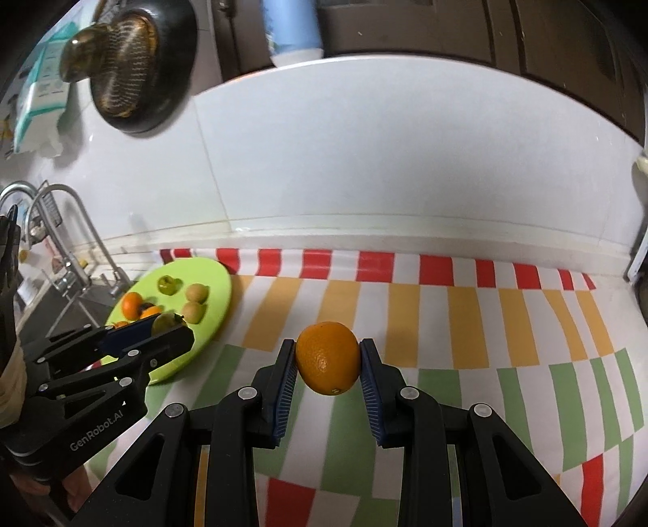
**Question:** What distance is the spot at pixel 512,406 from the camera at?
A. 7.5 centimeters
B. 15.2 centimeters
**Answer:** B

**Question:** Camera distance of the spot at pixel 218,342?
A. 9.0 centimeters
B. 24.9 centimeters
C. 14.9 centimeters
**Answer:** B

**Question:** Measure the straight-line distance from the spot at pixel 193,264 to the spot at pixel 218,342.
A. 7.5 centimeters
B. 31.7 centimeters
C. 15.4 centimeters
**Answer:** C

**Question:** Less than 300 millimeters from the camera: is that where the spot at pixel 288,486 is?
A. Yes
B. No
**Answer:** A

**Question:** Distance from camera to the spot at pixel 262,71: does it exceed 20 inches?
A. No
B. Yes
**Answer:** A

